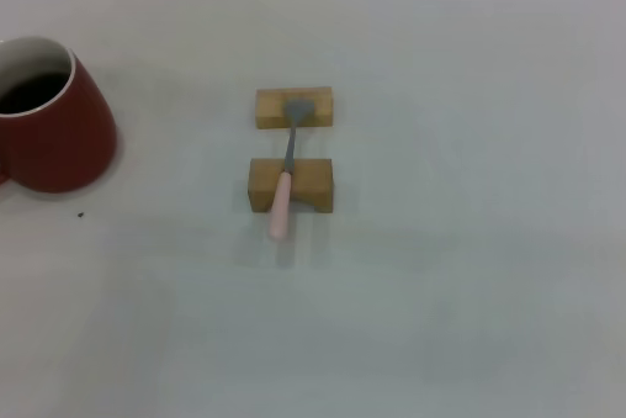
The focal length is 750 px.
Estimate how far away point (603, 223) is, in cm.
55.2
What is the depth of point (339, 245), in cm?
54.5
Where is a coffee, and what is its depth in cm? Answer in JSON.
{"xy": [33, 93], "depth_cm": 55.4}
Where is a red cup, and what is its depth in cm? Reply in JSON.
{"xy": [53, 148], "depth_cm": 52.7}
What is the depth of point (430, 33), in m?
0.645
